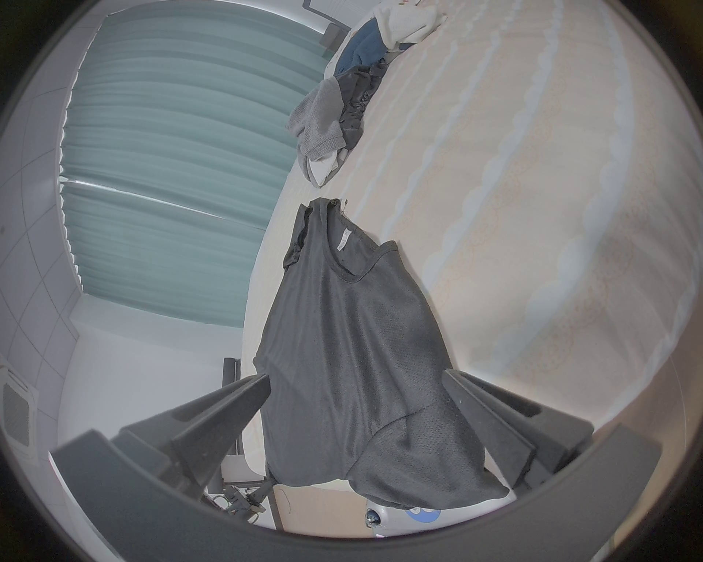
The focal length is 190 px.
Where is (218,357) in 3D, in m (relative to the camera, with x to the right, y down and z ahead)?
(-1.734, 0.994, 2.061)

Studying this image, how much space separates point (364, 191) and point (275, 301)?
0.381 metres

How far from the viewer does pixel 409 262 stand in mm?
158

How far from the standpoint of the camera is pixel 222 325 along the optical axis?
2339mm

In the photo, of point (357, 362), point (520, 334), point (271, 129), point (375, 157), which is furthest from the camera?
point (271, 129)

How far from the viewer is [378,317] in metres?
0.166

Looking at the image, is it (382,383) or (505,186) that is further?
(382,383)

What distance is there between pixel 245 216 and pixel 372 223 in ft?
5.630

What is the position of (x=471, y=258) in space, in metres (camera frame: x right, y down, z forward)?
(0.080, -0.015, 0.113)

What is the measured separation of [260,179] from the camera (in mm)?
1362

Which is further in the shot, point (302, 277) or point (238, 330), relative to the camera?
point (238, 330)

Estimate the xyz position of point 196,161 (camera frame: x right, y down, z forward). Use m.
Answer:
(-1.216, -0.935, 1.068)

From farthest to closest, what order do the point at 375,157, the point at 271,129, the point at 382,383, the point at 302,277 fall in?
the point at 271,129 → the point at 302,277 → the point at 375,157 → the point at 382,383

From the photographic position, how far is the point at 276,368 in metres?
0.387

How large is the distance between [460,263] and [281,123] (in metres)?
1.651

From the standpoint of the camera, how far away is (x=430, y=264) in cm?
14.0

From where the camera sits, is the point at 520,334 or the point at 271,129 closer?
the point at 520,334

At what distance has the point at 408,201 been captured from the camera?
6.78 inches

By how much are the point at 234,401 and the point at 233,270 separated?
7.152ft

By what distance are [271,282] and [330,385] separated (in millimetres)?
513

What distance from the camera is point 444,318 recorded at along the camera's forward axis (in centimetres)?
12.2

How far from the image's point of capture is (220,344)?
2.180m

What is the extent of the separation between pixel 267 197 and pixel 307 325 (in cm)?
157.7
